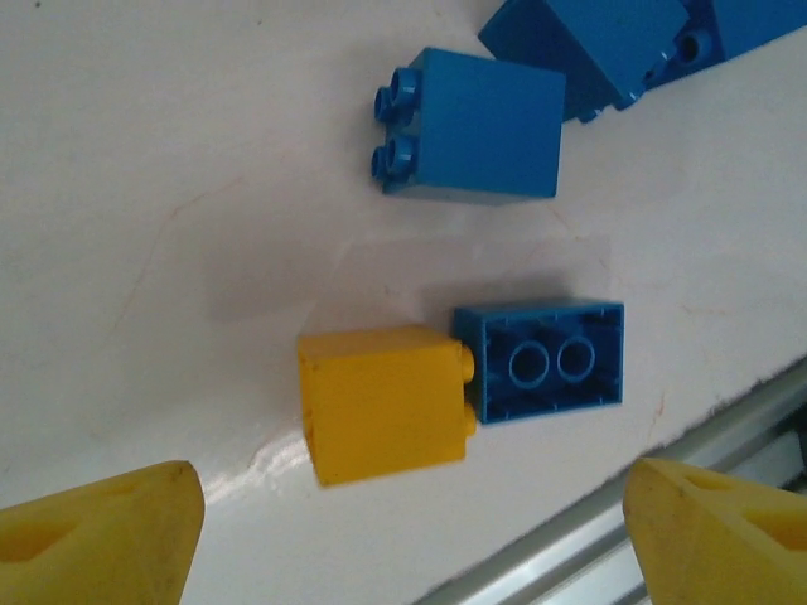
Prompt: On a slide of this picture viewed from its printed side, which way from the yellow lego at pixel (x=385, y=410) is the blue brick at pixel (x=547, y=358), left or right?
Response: right

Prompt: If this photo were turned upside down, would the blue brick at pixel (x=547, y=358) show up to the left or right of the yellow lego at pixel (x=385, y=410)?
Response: left

